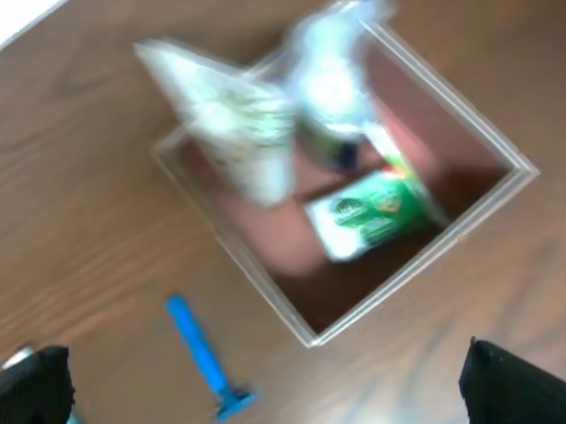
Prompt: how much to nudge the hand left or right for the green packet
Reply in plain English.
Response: It comes to 0.105 m to the right.

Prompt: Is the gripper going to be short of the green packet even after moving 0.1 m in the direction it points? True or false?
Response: true

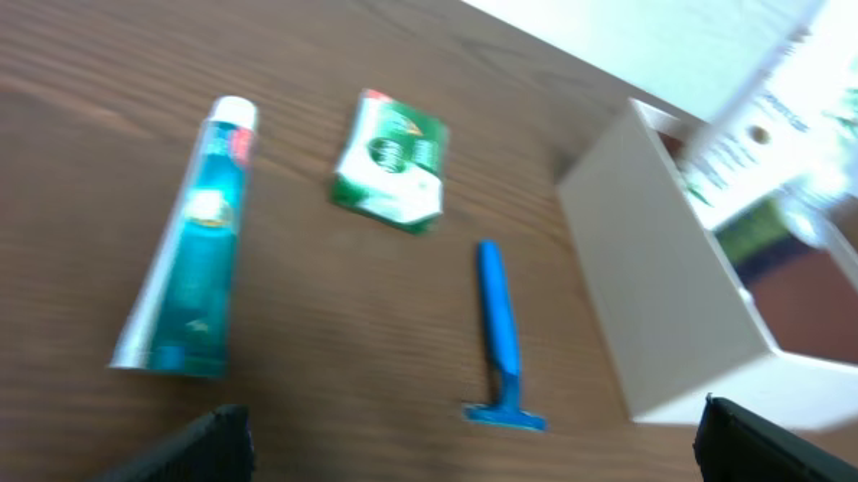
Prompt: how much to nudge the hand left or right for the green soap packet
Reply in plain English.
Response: It comes to 0.041 m to the left.

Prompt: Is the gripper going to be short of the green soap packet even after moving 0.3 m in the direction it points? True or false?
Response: false

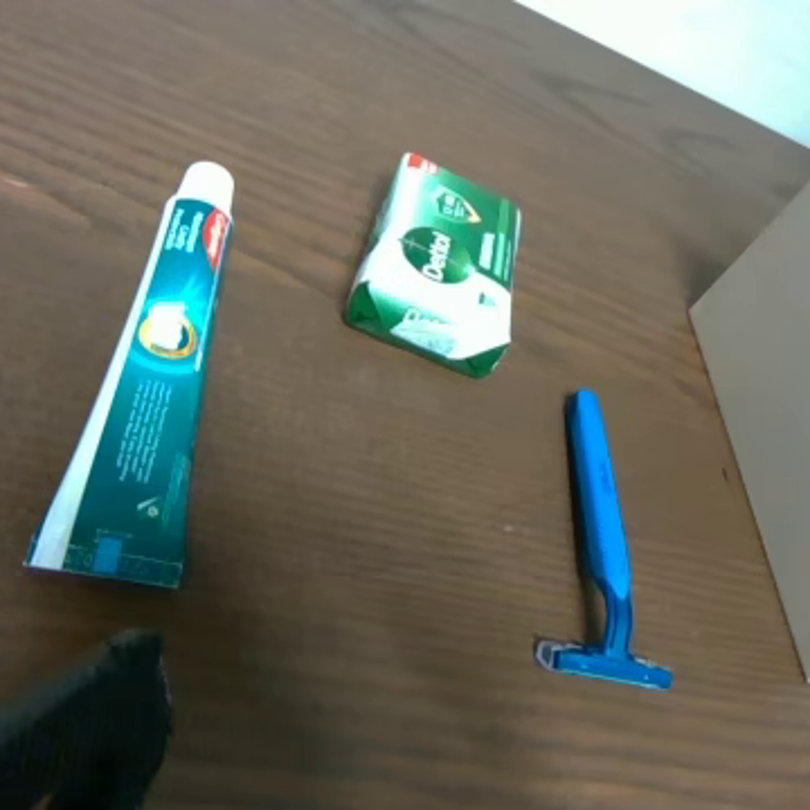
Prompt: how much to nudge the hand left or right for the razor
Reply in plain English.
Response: It comes to 0.030 m to the right.

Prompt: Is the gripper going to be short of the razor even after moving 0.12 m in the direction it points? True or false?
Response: false

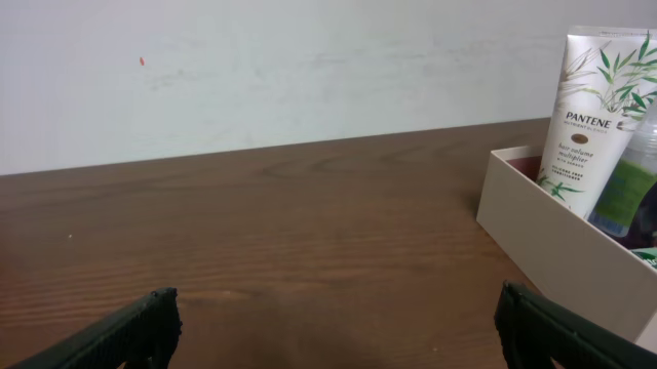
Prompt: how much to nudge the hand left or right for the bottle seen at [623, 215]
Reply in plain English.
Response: It comes to 0.286 m to the right.

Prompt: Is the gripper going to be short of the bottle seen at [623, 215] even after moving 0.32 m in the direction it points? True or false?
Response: false

